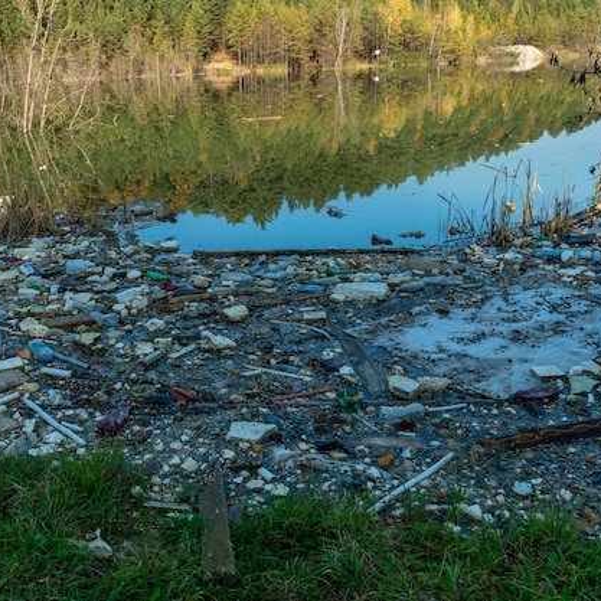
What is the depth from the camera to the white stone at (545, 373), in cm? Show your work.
Edge pixels: (530, 373), (564, 371)
Actual span across the line of sight ~ 17.0 cm
Apparent span = sqrt((564 - 530)**2 + (373 - 371)**2) = 34 px
Focal length ~ 680 px
Distance from the camera = focal length * actual span / apparent span = 680 * 17.0 / 34 = 340.0 cm
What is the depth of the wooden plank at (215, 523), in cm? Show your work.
Edge pixels: (213, 472), (220, 575)
Actual span across the line of sight ~ 34.9 cm
Apparent span = sqrt((220 - 213)**2 + (575 - 472)**2) = 103 px
Distance from the camera = focal length * actual span / apparent span = 680 * 34.9 / 103 = 230.4 cm
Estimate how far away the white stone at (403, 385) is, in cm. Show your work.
Edge pixels: (388, 383), (419, 390)
Actual span across the line of sight ~ 15.9 cm
Apparent span = sqrt((419 - 388)**2 + (390 - 383)**2) = 32 px
Distance from the camera = focal length * actual span / apparent span = 680 * 15.9 / 32 = 337.9 cm
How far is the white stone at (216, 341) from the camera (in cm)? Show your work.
Edge pixels: (200, 334), (235, 346)
Actual span across the line of sight ~ 21.9 cm
Apparent span = sqrt((235 - 200)**2 + (346 - 334)**2) = 37 px
Distance from the camera = focal length * actual span / apparent span = 680 * 21.9 / 37 = 402.5 cm
